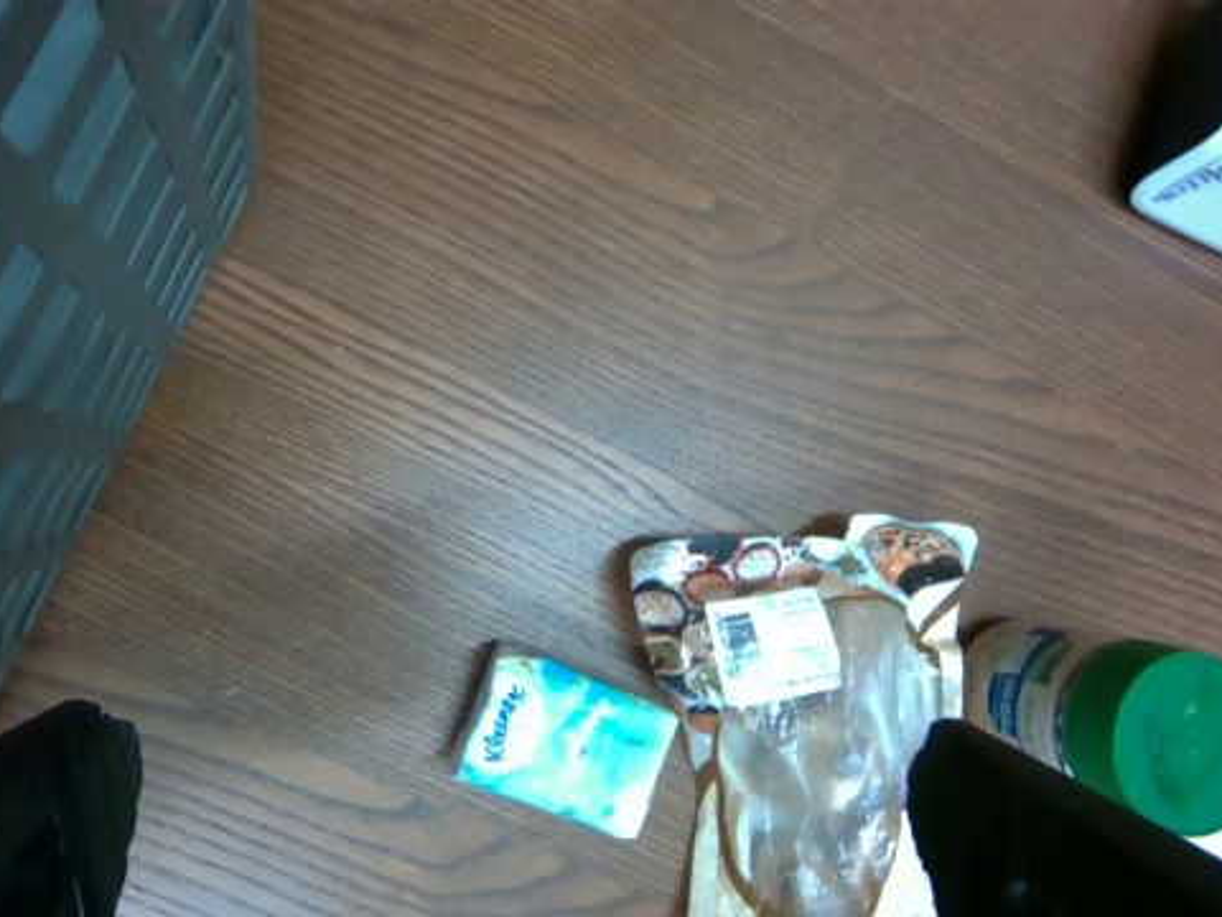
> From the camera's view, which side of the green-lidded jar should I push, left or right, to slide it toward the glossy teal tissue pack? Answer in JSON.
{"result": "right"}
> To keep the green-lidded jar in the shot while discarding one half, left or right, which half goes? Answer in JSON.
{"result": "left"}
